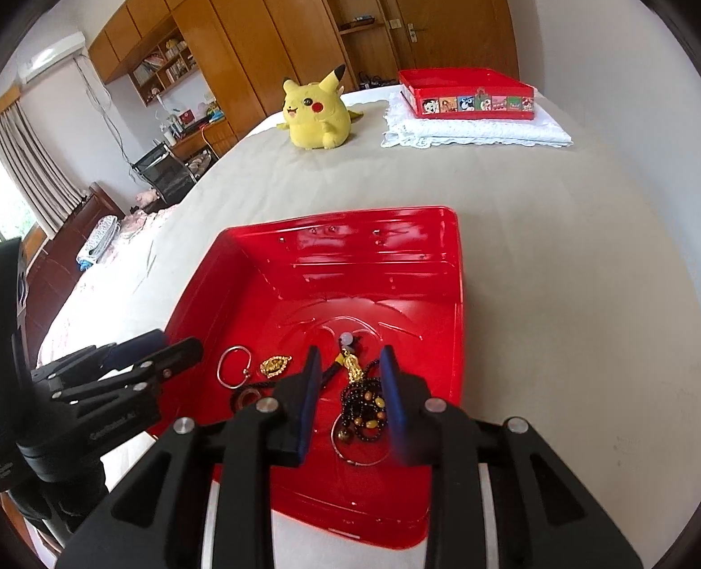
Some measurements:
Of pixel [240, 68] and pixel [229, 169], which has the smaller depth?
Pixel [229, 169]
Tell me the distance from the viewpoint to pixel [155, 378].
Approx. 11.5 cm
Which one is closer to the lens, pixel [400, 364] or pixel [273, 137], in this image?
Pixel [400, 364]
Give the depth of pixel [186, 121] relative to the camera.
Approx. 230.3 cm
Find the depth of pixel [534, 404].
Approx. 15.4 cm
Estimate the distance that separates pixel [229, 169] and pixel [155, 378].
Approx. 64.3 cm
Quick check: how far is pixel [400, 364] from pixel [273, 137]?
Approx. 70.6 cm
